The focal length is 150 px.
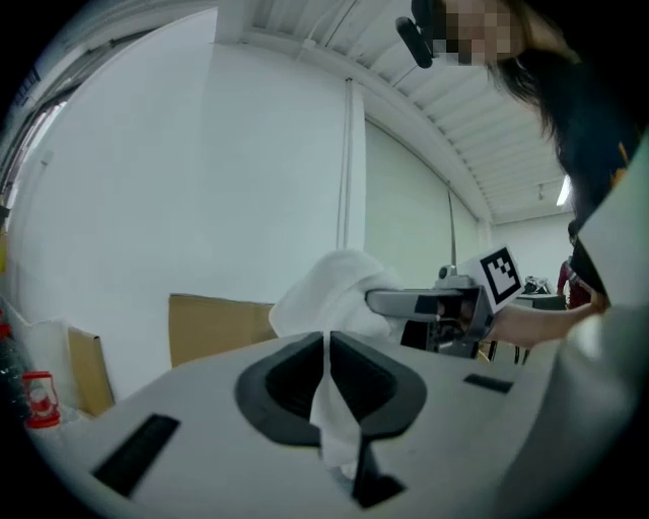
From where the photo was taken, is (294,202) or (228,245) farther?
(294,202)

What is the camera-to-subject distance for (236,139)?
0.471 meters

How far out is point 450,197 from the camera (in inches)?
70.43

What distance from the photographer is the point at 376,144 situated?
1.088 meters

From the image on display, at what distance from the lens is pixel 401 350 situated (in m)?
0.075

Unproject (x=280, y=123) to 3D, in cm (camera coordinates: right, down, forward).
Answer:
(-21.3, -63.1, 55.9)

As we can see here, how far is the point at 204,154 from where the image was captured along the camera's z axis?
414 mm

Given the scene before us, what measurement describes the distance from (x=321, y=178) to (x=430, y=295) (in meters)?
0.644

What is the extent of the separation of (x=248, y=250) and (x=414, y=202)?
1420 millimetres

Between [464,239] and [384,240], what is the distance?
2100 mm

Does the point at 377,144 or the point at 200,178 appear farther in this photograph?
the point at 377,144

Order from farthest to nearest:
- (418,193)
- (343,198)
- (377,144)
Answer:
(418,193) > (377,144) > (343,198)

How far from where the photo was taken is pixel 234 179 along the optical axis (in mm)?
468

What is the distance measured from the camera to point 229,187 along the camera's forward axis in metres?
0.459

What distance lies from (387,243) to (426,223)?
27.13 inches

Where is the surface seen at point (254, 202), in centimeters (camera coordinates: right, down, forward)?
(-25.7, -19.9, 49.7)

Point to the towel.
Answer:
[332,400]

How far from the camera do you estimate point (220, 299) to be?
0.411 metres
